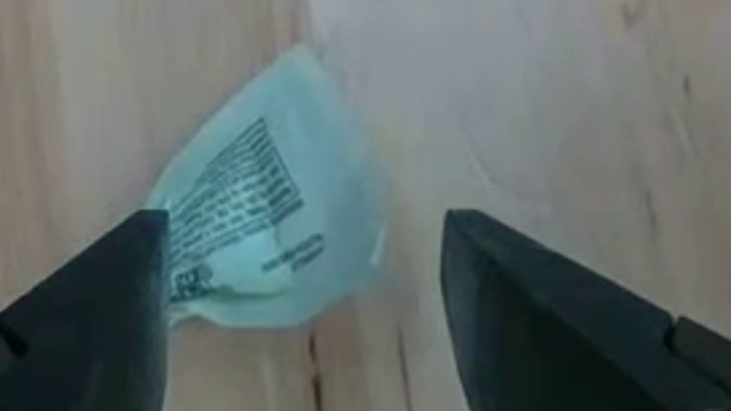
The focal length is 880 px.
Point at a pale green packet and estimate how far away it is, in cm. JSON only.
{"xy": [267, 192], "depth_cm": 11.9}
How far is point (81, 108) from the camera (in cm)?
13.9
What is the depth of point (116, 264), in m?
0.09
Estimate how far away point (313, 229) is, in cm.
11.7
